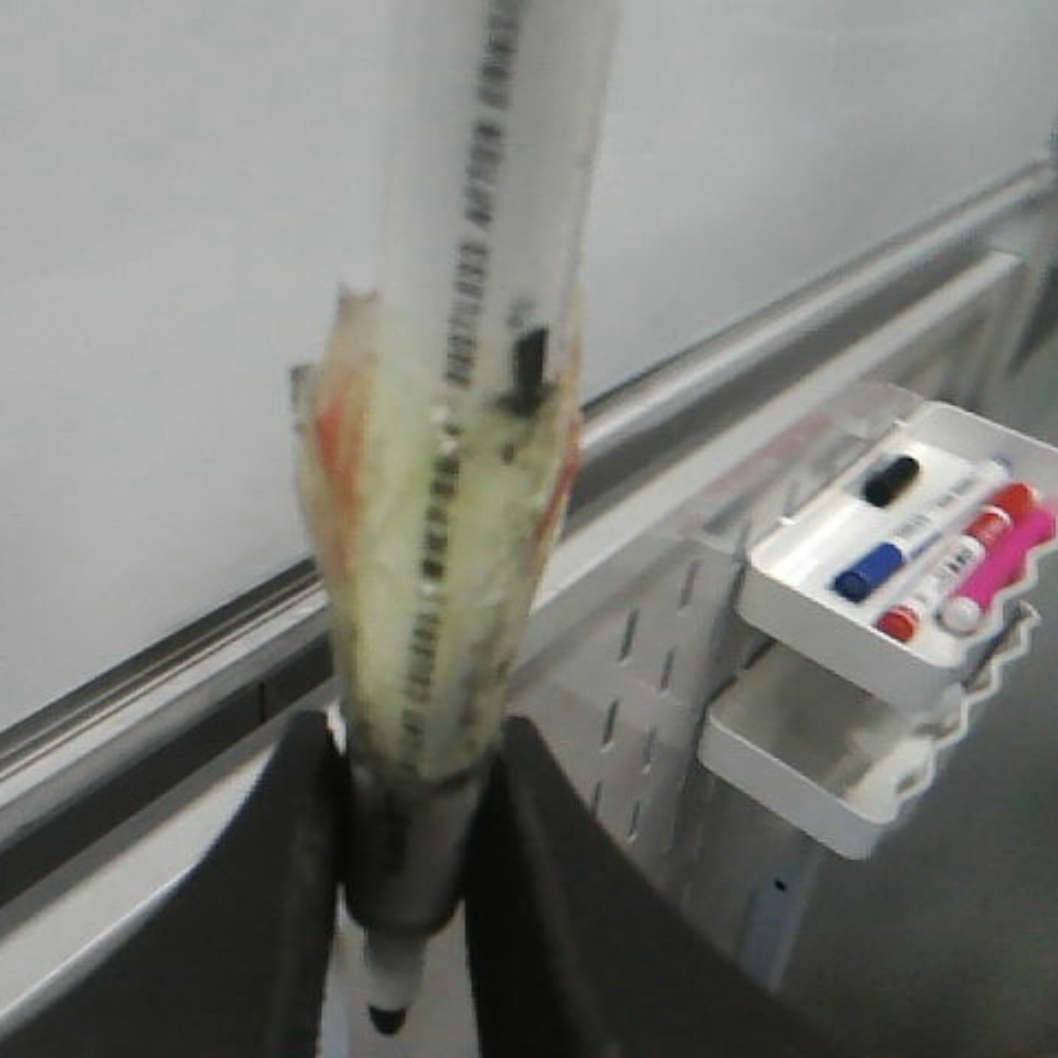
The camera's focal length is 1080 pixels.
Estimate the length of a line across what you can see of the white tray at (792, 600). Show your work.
Physical span: about 9.4 cm
Edges: (837, 480), (1010, 610)
Span in the image = sqrt((1010 - 837)^2 + (610 - 480)^2) = 216 px
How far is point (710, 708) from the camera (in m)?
0.48
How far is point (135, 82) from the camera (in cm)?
14.2
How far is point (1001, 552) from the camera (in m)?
0.47
